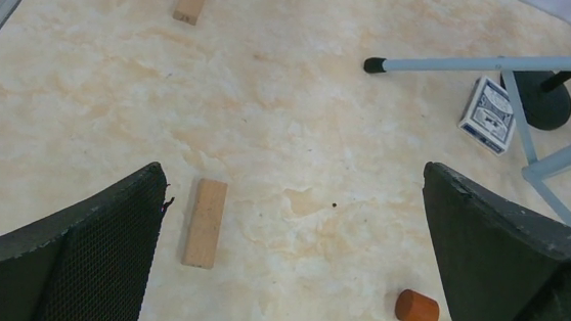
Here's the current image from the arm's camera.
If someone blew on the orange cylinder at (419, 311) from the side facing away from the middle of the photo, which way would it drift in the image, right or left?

Left

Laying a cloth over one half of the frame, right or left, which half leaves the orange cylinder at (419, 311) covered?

Right

